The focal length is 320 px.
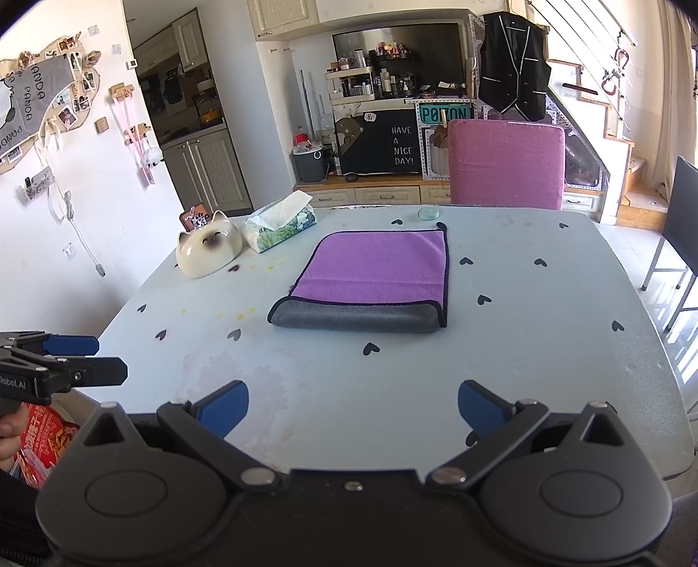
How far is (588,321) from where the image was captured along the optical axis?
0.452 metres

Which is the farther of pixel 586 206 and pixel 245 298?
pixel 586 206

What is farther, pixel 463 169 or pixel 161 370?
pixel 463 169

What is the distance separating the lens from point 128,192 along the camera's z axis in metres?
1.095

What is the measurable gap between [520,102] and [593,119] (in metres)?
0.582

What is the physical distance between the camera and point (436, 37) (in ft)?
5.746

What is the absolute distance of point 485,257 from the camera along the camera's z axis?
62.3 cm

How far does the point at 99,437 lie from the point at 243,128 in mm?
2659

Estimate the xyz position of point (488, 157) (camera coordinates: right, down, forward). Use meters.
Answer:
(0.810, -0.885, 1.720)

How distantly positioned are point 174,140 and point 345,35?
1.734 metres

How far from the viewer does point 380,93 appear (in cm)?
194.0

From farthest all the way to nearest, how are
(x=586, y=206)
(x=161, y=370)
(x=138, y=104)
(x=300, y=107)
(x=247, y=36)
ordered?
(x=300, y=107)
(x=586, y=206)
(x=247, y=36)
(x=138, y=104)
(x=161, y=370)

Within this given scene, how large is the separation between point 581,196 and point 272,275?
2.358 metres

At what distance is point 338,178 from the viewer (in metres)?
2.442

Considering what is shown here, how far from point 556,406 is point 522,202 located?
1849mm

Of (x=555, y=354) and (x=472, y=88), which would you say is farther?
(x=472, y=88)

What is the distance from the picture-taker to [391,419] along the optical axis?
0.404 m

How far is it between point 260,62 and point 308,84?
0.572 meters

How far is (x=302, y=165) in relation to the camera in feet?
7.851

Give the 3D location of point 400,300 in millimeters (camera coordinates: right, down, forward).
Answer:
(78, -4, 564)

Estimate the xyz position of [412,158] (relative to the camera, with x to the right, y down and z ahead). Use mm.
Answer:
(407, -1042, 2151)

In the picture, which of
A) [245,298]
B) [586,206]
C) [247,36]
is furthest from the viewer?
[586,206]

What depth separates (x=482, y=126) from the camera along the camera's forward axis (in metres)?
1.622
